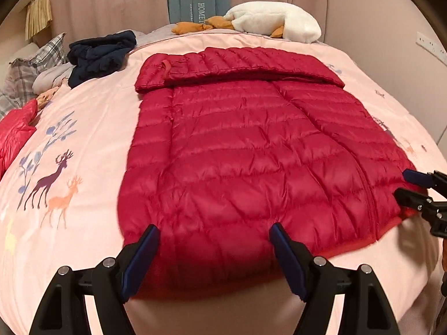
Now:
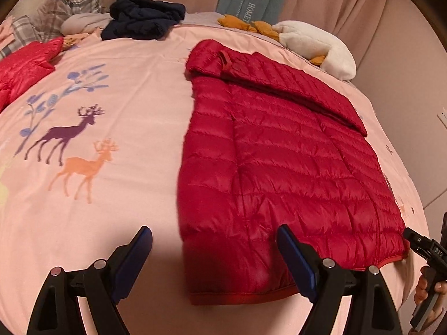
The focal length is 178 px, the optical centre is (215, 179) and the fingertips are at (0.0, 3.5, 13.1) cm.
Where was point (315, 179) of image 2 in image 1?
[262, 149]
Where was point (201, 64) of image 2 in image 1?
[145, 81]
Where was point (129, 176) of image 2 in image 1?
[89, 201]
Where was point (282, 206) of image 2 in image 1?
[207, 193]
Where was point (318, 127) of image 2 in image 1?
[275, 94]
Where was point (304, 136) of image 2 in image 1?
[252, 108]
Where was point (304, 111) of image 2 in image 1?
[257, 84]
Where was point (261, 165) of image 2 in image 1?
[189, 156]
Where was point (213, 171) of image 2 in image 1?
[141, 177]
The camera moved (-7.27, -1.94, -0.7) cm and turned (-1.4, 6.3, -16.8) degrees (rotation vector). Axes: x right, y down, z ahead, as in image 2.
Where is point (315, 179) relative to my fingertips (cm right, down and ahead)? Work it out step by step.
Same point in image 1: (262, 149)
Lens distortion: too large to triangulate
Depth by eye ≈ 16.1 cm
Right of the camera ≈ 10.2 cm
Down from the camera ≈ -0.1 cm
From the fingertips = (right, down, depth) − fingertips = (10.2, -0.1, 16.1) − (0.0, 3.5, 13.1) = (10.2, -3.6, 3.0) cm
If I closed now, would that point be between the fingertips? no
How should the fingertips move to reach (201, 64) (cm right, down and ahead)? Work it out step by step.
Same point in image 1: (145, 81)
Lens distortion: too large to triangulate
Depth by eye ≈ 25.7 cm
Right of the camera ≈ -2.4 cm
Down from the camera ≈ -19.6 cm
From the fingertips = (right, down, depth) − fingertips = (-2.4, -19.6, 25.7) − (0.0, 3.5, 13.1) = (-2.4, -23.1, 12.6) cm
If I closed now, would that point be between the fingertips? no
